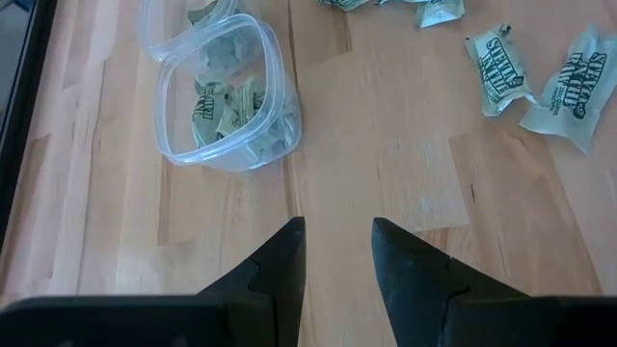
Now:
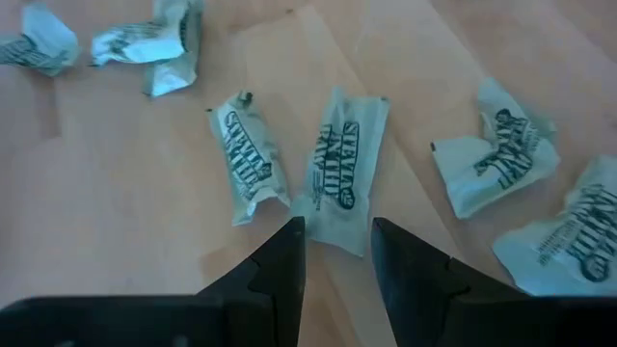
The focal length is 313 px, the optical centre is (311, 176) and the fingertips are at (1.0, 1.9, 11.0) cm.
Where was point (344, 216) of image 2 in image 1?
[574, 123]
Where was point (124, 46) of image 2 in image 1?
out of view
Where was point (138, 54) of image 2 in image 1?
out of view
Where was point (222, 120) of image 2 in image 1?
[481, 45]
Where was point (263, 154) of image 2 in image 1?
[517, 70]
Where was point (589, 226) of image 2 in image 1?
out of view
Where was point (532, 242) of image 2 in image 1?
out of view
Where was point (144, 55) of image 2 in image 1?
out of view
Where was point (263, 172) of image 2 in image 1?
[515, 82]
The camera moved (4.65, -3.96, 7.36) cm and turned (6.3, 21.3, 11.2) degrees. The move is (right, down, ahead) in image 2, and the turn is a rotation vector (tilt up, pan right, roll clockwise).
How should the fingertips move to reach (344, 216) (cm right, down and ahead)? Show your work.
Match in image 1: (574, 123)
Lens distortion: small
Corrected for the turn = (574, 123) rotated by (-6.3, -21.3, -11.2) degrees = (407, 135)
Disparity in y = 135 − 216 = -81 px
Pixels from centre = 135 − 176 = -41 px
Depth = (focal length × move down − pixels from centre × move ahead) ÷ disparity = (313 × (-3.96) − (-41) × 7.36) ÷ (-81) = (-1239.48 − (-301.76)) ÷ (-81) = -937.72 ÷ (-81) = 11.6 cm
Right of the camera = (x − centre x) × depth ÷ focal length = (344 − 311) × 11.6 ÷ 313 = 1.2 cm
Down from the camera = (y − centre y) × depth ÷ focal length = (216 − 176) × 11.6 ÷ 313 = 1.5 cm
From the fingertips = (right, down, depth) − fingertips = (1.2, 1.5, 11.6) − (1.0, 1.9, 11.0) = (0.2, -0.4, 0.6) cm
Between the fingers? maybe
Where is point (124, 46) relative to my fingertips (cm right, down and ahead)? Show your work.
Match in image 1: out of view, so can't triangulate
Depth by eye ≈ 13.5 cm
Right of the camera = (x − centre x) × depth ÷ focal length = (124 − 311) × 13.5 ÷ 313 = -8.1 cm
Down from the camera = (y − centre y) × depth ÷ focal length = (46 − 176) × 13.5 ÷ 313 = -5.6 cm
From the fingertips = (right, down, depth) − fingertips = (-8.1, -5.6, 13.5) − (1.0, 1.9, 11.0) = (-9.1, -7.5, 2.5) cm
Between the fingers? no
